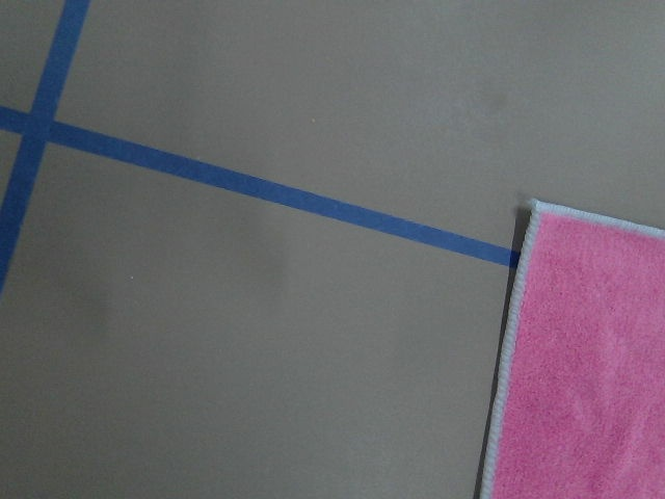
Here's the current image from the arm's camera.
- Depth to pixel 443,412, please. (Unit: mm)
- 274 millimetres
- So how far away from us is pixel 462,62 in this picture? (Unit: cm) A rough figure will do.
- 28 centimetres
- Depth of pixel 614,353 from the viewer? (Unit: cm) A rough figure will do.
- 30 centimetres
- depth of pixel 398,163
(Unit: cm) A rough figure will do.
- 27 centimetres
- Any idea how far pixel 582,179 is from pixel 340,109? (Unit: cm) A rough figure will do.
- 16 centimetres
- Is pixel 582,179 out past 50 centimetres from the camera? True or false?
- false
